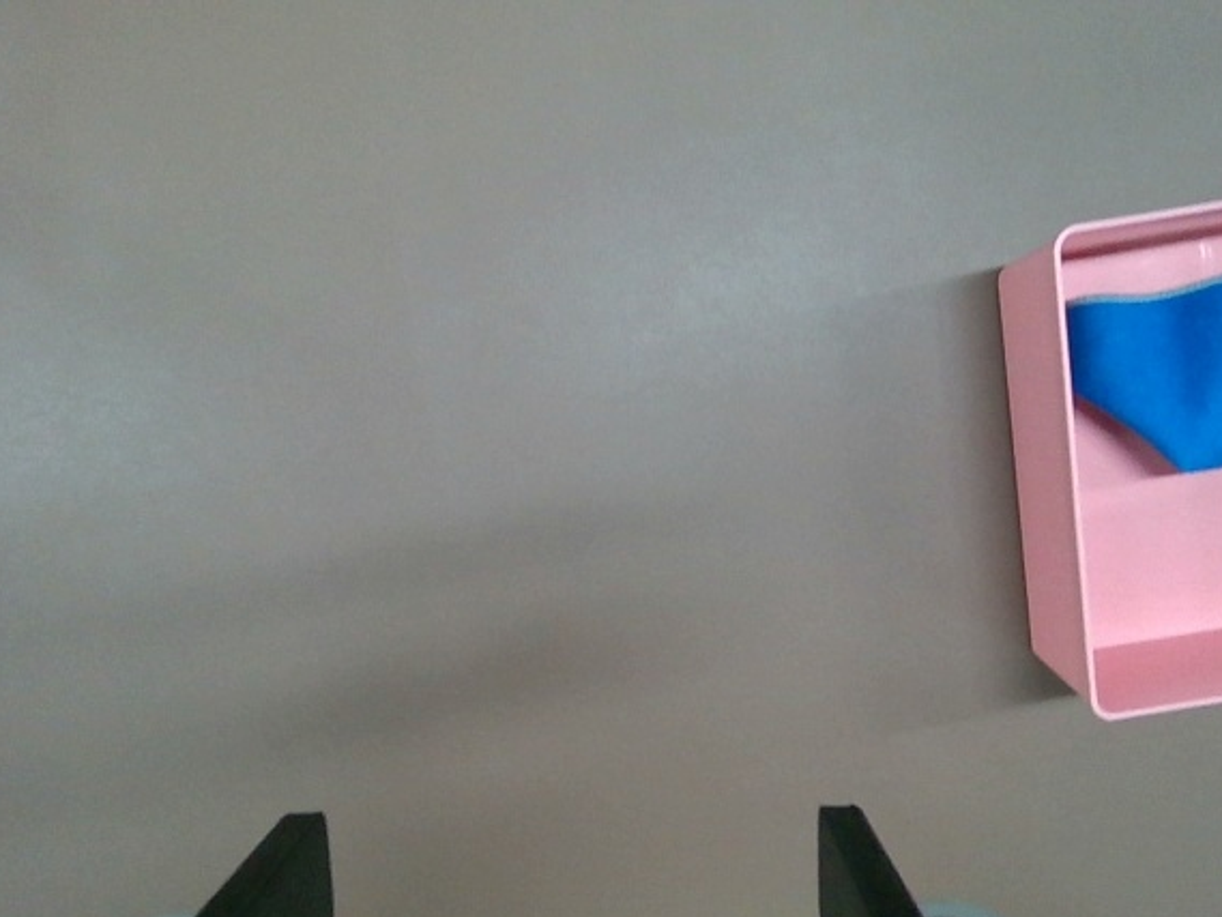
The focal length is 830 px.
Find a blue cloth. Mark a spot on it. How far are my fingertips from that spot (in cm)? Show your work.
Where the fingertips would meet: at (577, 821), depth ≈ 16.4 cm
Blue cloth: at (1197, 366), depth ≈ 59.6 cm
Ahead = object depth − fingertip depth = 59.6 − 16.4 = 43.2 cm
Right of the fingertips ≈ 42.0 cm
Down from the fingertips ≈ -17.0 cm
Straight-line distance = √(ahead² + right² + down²) = √(43.2² + 42.0² + (-17.0)²) = 62.6 cm
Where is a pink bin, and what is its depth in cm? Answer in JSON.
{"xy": [1169, 578], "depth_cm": 64.4}
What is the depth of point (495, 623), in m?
0.645
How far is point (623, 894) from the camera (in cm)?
68.0
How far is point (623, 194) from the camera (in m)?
0.596
